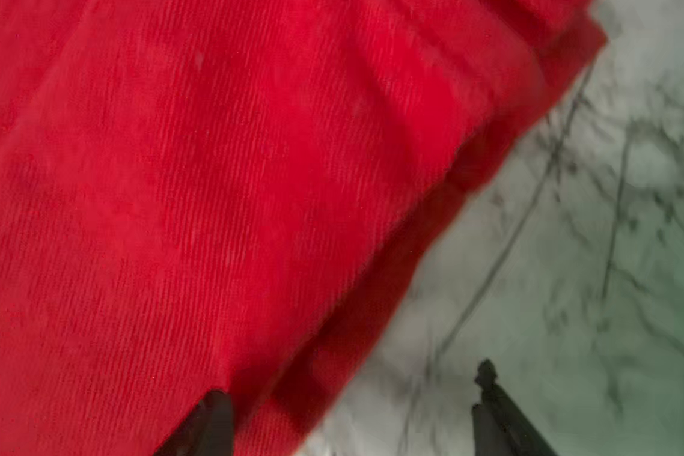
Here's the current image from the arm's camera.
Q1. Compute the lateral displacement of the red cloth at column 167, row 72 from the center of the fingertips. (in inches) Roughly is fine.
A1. left: 2 in

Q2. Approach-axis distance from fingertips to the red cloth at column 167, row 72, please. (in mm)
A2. 44 mm

